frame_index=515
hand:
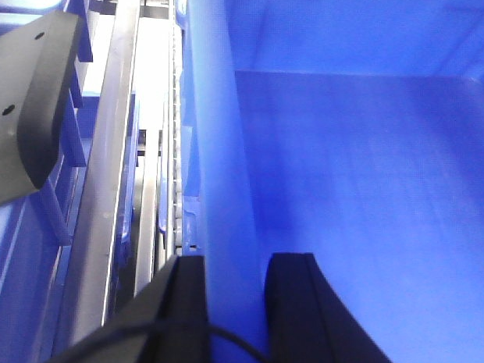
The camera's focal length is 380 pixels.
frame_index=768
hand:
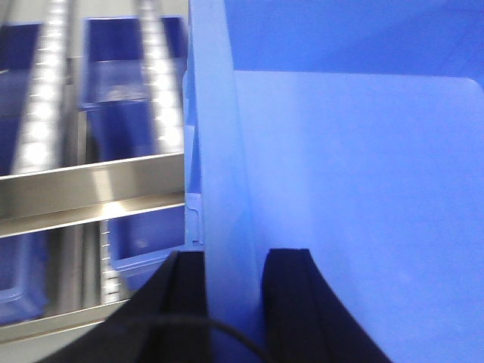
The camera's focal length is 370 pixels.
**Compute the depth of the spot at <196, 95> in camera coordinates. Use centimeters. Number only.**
12.7

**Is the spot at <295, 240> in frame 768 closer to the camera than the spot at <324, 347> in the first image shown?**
no

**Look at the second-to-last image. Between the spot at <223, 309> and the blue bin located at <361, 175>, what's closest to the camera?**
spot at <223, 309>

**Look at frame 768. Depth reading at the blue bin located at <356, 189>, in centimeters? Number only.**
31.5

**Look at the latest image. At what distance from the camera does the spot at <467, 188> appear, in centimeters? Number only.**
33.5

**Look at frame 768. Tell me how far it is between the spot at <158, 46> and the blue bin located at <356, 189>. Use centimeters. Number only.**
38.4

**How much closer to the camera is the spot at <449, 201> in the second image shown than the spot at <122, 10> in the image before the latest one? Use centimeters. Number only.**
23.6

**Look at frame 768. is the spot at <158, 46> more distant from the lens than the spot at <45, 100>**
yes

